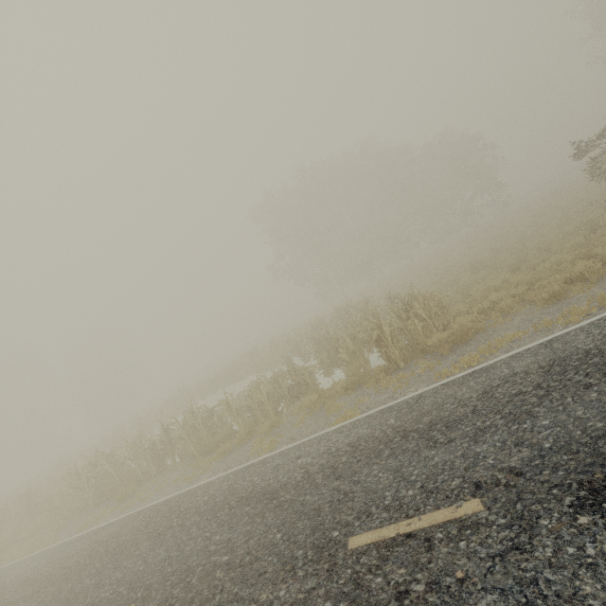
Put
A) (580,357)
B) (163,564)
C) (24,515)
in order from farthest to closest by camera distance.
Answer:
1. (24,515)
2. (163,564)
3. (580,357)

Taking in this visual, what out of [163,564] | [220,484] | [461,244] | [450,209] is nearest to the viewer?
[163,564]

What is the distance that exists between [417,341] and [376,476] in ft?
20.6

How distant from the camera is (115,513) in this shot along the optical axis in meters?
10.7

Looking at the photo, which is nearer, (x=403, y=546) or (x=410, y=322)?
(x=403, y=546)

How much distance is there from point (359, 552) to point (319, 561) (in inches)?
23.2

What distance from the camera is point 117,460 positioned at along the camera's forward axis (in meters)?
13.9

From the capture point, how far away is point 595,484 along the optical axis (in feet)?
10.2

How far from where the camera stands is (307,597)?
3609 millimetres

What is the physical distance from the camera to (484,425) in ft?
15.7

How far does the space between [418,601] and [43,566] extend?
1178cm

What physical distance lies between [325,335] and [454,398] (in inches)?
403

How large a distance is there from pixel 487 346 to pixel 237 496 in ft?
22.6

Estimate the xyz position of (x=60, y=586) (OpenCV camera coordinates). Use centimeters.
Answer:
(-574, 670, 716)

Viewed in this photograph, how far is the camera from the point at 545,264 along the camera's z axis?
10477mm

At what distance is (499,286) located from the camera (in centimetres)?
1148

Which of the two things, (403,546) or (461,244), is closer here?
(403,546)

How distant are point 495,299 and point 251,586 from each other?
10.4m

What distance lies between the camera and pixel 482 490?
3713 millimetres
